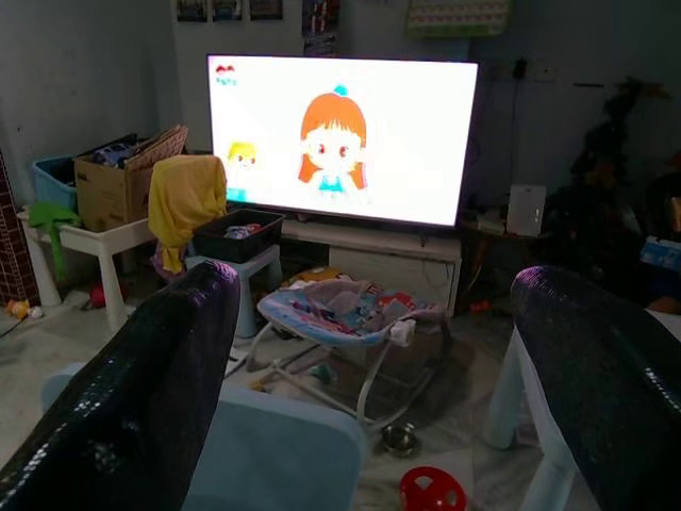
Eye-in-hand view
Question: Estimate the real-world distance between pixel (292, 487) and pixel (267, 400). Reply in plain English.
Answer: Just about 0.093 m.

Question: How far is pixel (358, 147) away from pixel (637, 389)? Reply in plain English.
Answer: It's about 1.776 m.

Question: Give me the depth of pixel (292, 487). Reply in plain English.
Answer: Close to 0.436 m.

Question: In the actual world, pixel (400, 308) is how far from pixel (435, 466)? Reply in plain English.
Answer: Roughly 0.499 m in a straight line.

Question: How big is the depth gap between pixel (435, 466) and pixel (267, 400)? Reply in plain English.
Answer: Depth difference is 0.671 m.

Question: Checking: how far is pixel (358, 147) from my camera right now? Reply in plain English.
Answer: Its depth is about 1.783 m.

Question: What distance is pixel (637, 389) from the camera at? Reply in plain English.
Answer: Depth: 0.063 m.

